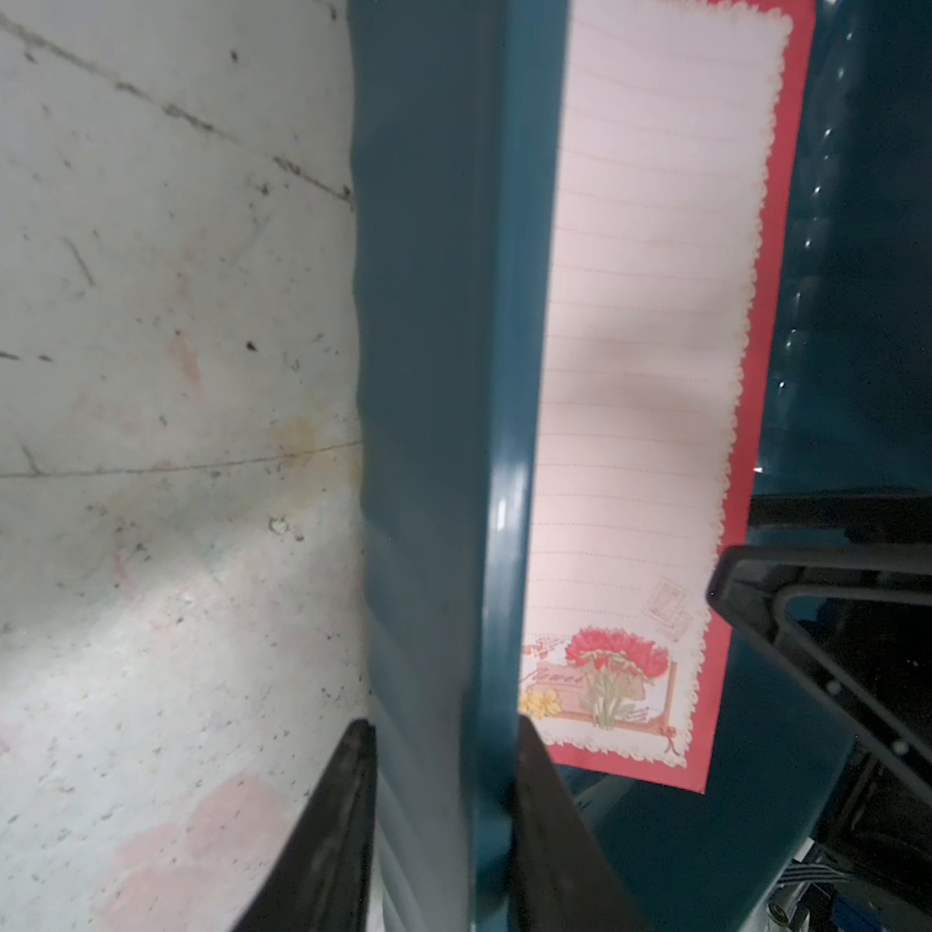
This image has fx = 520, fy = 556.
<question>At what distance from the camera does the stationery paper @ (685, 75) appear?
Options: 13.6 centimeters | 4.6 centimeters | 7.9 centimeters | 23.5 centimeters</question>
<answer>13.6 centimeters</answer>
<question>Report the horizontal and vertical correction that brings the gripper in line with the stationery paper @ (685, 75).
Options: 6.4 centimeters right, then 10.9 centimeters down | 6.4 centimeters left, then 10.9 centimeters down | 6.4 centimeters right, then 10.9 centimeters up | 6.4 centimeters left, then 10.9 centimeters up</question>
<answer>6.4 centimeters right, then 10.9 centimeters up</answer>
